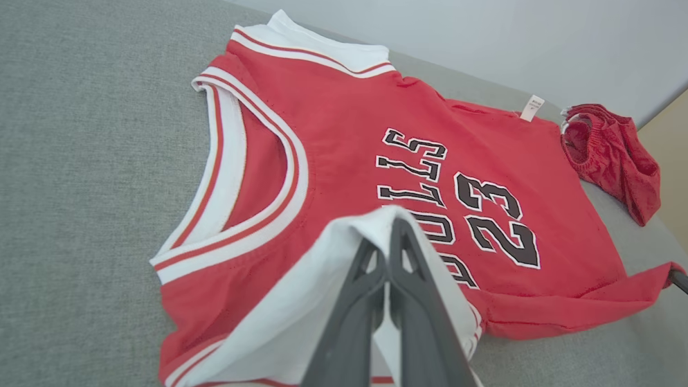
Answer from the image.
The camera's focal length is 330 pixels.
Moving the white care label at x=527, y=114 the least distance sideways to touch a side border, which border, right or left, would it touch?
Right.

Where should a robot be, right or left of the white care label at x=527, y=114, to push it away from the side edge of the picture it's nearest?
Right.

